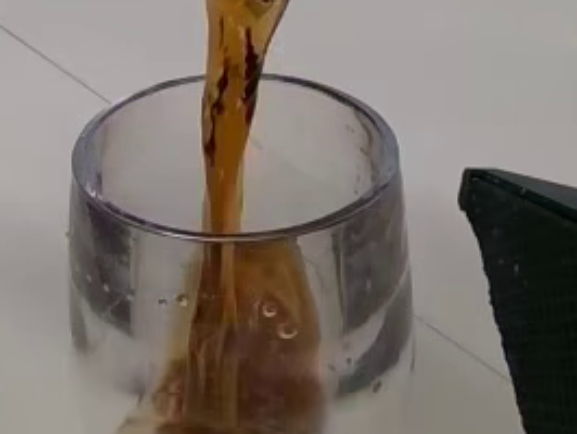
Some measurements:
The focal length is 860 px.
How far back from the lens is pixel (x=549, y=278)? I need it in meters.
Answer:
That's 0.091 meters.
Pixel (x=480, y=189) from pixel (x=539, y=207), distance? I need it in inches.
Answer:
~0.5 inches
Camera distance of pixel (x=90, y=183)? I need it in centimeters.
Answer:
16.3 centimeters.
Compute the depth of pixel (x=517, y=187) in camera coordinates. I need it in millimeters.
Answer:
Somewhere near 98 millimeters.
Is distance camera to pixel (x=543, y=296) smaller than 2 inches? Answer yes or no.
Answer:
no
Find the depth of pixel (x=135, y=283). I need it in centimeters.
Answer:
That's 16.5 centimeters.
